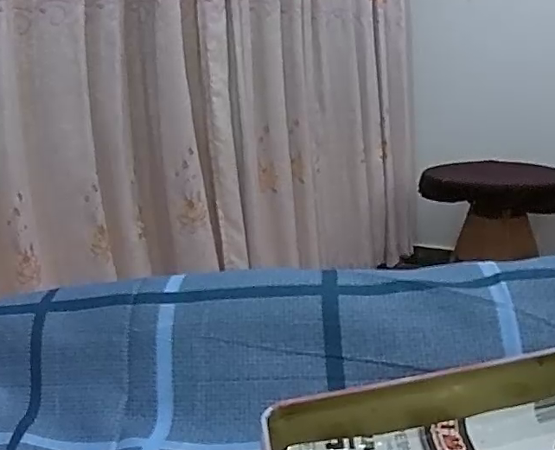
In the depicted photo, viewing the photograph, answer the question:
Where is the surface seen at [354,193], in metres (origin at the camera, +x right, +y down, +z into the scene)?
(0.321, -0.132, 2.222)

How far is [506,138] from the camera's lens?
7.722ft

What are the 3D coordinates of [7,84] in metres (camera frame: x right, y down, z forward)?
(-0.613, -0.335, 1.050)

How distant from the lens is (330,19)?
2.02m

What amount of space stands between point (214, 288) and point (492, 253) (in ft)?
6.03

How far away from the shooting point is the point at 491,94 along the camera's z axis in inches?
92.32

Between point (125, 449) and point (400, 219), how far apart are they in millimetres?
2352

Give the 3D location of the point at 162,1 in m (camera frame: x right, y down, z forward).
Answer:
(-0.326, -0.593, 1.294)

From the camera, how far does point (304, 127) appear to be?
75.76 inches

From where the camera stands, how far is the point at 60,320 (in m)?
0.35

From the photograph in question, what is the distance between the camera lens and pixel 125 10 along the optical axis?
51.04 inches

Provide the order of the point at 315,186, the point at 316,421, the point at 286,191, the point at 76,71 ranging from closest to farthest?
the point at 316,421 → the point at 76,71 → the point at 286,191 → the point at 315,186

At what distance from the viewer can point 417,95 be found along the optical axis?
2540 millimetres

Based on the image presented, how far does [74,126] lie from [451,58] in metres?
1.87

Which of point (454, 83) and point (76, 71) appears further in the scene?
point (454, 83)

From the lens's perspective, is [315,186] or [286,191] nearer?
[286,191]

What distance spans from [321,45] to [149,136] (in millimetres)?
916

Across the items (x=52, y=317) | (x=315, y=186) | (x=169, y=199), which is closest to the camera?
(x=52, y=317)

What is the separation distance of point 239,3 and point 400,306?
1474mm

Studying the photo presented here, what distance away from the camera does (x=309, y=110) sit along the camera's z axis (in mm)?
2004

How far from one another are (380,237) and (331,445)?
7.274 ft

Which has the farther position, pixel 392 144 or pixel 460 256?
pixel 392 144

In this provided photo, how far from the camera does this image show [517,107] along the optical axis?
228.8 centimetres
